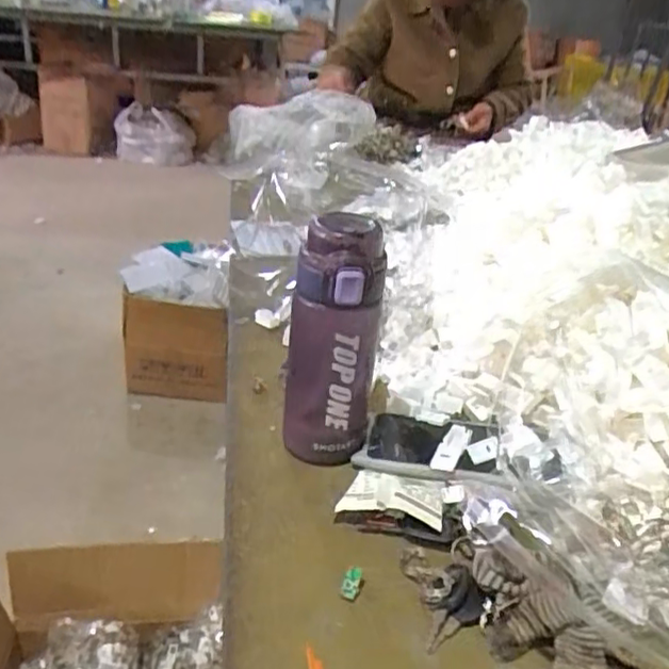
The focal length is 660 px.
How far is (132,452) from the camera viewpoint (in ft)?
5.17

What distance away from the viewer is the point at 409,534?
494 mm

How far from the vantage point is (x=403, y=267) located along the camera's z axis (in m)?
0.87

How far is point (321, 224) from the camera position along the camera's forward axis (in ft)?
1.57

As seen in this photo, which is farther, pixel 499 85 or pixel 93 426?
pixel 499 85

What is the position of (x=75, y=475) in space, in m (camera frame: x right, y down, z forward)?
(-0.600, 0.327, 1.530)

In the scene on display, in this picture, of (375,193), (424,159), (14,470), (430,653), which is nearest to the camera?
(430,653)

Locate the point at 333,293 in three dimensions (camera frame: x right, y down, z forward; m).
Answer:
(0.000, -0.029, 0.471)

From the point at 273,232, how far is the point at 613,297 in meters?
0.54

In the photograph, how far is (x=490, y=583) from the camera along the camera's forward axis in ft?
1.46

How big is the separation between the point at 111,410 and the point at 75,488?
0.26 metres

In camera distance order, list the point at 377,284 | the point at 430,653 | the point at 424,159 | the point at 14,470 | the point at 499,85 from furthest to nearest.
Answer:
the point at 499,85 > the point at 14,470 > the point at 424,159 > the point at 377,284 > the point at 430,653

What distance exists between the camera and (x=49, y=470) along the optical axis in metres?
1.54

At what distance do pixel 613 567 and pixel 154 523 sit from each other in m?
1.17

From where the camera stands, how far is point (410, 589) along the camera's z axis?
45.2 cm

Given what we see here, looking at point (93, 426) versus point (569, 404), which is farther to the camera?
point (93, 426)

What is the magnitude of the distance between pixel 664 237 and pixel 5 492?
144.5 cm

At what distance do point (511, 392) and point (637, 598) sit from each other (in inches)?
8.69

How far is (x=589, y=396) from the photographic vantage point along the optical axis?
0.56 m

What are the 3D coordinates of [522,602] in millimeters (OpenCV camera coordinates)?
(123, 175, 432)

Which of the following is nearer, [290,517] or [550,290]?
[290,517]

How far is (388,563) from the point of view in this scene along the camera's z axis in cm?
47.3

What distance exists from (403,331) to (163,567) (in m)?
0.57
